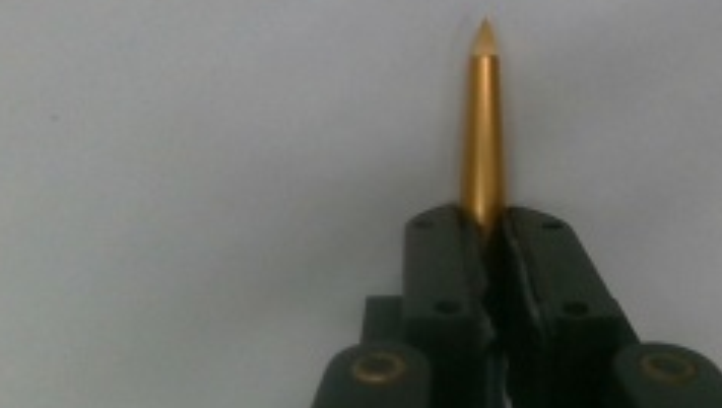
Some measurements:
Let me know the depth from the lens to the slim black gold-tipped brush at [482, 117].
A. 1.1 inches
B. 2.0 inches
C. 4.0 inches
C
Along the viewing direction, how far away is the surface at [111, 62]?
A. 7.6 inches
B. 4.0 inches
B
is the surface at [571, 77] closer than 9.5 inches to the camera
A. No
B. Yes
B
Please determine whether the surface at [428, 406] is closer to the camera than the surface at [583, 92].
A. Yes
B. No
A
